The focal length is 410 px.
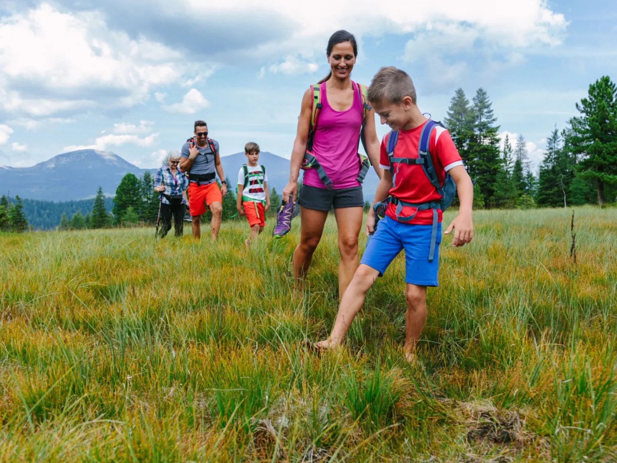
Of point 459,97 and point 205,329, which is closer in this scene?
point 205,329

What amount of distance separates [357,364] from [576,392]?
1000mm

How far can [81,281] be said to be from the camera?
12.9 ft

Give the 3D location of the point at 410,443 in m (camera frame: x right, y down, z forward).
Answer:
(0.42, 0.87, 1.62)

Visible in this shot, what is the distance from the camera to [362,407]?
172 cm

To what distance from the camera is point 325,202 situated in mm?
3681

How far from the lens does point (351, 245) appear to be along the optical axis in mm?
3530

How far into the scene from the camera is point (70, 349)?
2.16 m

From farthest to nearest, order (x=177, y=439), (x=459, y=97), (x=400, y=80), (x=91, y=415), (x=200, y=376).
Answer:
1. (x=459, y=97)
2. (x=400, y=80)
3. (x=200, y=376)
4. (x=91, y=415)
5. (x=177, y=439)

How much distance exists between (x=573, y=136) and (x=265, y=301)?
140 ft

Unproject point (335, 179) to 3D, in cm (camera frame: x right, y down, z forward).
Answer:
(25, -46, 367)

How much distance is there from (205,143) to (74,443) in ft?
24.2

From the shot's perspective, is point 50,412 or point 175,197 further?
point 175,197

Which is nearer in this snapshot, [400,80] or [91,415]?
[91,415]

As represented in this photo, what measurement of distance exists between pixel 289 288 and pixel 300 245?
1.36 feet

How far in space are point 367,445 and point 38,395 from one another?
1437 mm

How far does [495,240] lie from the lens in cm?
584

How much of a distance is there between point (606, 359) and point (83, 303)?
11.0ft

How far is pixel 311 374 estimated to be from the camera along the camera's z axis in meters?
1.99

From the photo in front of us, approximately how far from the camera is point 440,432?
1618mm

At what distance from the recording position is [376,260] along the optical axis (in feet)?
8.96

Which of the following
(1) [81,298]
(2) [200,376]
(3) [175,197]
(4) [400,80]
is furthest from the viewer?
(3) [175,197]

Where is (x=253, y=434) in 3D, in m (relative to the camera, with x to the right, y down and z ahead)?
(-0.22, 0.80, 1.57)
